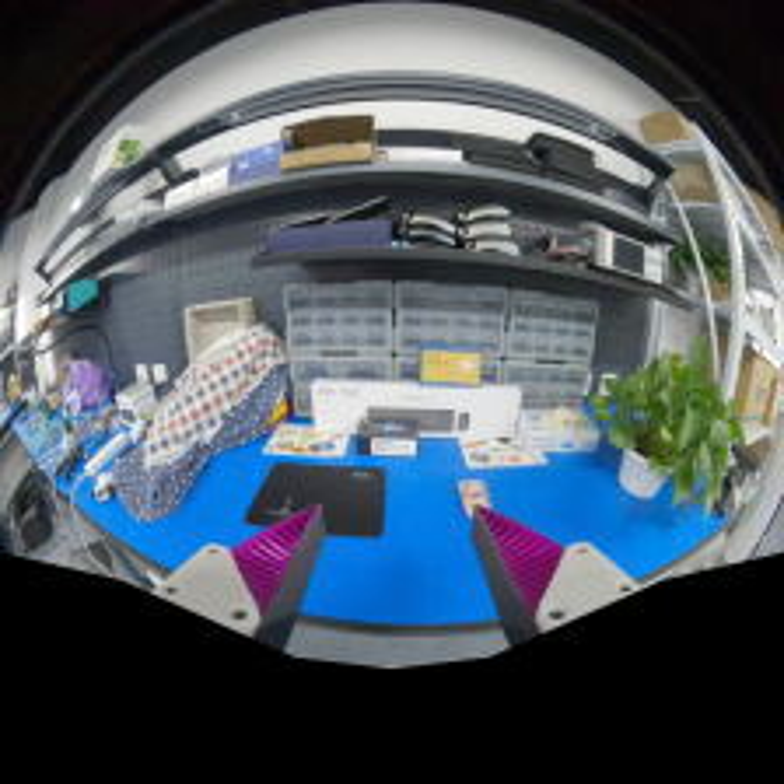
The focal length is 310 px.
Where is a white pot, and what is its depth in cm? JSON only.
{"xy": [635, 474], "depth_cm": 50.9}
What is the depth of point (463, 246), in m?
0.663
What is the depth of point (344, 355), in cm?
80.4
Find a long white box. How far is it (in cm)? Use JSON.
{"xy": [442, 411], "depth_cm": 76.8}
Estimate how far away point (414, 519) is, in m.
0.524
